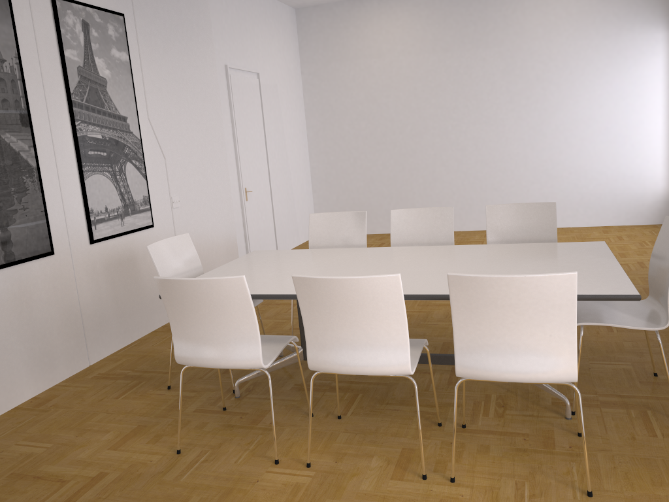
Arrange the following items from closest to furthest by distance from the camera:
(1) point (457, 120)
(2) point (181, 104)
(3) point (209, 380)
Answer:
(3) point (209, 380) < (2) point (181, 104) < (1) point (457, 120)

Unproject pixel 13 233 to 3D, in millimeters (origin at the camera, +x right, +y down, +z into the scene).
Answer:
(-2036, -33, 3672)

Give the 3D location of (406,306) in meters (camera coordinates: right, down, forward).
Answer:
(0.63, 0.59, 5.06)

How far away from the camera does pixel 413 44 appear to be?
8.35 meters

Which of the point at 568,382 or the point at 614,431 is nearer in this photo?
the point at 568,382

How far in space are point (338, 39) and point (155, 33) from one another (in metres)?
4.04

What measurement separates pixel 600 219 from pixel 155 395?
21.7 ft

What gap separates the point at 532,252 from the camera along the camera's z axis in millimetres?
3440

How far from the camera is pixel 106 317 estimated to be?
176 inches

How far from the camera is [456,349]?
2397mm

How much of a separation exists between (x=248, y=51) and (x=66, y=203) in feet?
12.7

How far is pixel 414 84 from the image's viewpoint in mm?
8448

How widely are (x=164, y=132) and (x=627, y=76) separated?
5974mm

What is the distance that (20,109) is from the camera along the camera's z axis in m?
3.75

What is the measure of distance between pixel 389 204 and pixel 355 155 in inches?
36.5

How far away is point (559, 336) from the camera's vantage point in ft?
7.37

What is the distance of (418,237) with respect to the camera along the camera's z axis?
4322mm

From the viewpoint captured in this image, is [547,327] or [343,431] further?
[343,431]

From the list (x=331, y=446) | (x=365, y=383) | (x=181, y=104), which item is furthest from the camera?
(x=181, y=104)

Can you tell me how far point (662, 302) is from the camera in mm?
3013

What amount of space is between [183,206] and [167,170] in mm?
400

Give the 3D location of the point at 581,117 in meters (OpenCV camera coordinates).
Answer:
(3.35, -1.64, 7.84)

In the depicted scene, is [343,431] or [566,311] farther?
[343,431]
